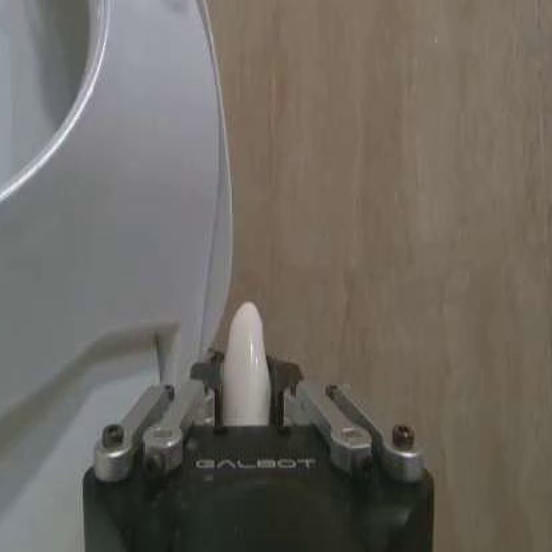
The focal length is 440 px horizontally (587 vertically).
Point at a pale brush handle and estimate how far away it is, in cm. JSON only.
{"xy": [243, 362], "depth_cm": 18.3}
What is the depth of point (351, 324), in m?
0.508
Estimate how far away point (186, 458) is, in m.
0.127
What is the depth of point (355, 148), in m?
0.511
